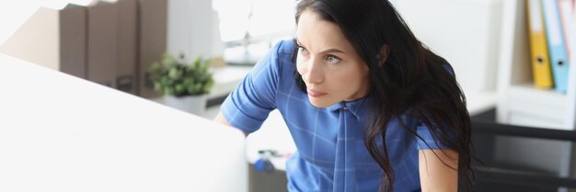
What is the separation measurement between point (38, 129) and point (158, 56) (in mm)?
1924

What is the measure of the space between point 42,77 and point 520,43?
2.38 metres

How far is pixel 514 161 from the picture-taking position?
116 inches

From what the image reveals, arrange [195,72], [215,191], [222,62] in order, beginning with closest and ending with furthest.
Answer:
[215,191]
[195,72]
[222,62]

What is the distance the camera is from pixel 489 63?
302cm

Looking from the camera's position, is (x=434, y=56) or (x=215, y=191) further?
(x=434, y=56)

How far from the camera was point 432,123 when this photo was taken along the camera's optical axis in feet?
3.93

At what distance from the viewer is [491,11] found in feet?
9.65

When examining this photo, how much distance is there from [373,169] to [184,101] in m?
1.18

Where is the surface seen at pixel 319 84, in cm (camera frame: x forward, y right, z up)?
(114, 5, 2)

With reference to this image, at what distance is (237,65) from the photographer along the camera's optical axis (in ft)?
9.80

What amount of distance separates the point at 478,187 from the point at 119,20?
1.32m

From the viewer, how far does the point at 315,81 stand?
44.5 inches

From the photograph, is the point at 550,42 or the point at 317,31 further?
the point at 550,42

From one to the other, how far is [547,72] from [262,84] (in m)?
1.77

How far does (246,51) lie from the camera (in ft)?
9.82

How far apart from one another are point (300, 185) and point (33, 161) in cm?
81

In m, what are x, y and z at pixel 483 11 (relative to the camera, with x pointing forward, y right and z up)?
(2.95, 0.72, 0.31)

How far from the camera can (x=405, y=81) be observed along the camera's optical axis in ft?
3.93

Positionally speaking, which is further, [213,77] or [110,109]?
[213,77]

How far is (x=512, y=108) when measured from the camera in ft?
9.61

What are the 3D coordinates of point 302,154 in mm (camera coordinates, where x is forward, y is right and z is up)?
(1420, 25, -105)

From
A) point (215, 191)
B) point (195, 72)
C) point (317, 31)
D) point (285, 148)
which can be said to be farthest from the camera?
point (195, 72)
